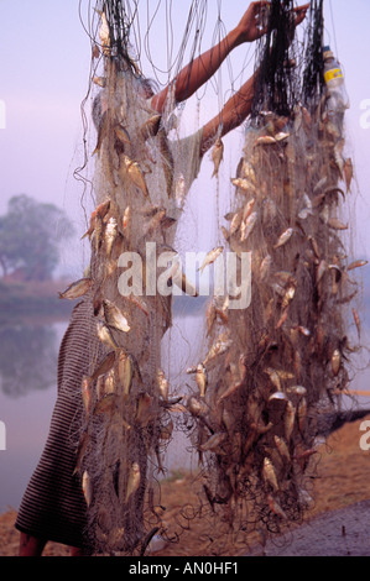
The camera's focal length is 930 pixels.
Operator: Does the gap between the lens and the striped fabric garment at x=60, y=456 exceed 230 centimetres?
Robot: Yes
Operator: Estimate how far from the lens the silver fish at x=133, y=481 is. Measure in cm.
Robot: 283.5 centimetres
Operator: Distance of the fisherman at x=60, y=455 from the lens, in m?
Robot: 3.021 metres
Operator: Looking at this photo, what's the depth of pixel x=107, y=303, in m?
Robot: 2.762 metres
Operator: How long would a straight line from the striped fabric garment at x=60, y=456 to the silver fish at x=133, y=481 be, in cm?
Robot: 31.1 centimetres
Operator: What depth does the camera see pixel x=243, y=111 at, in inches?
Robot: 130.9 inches
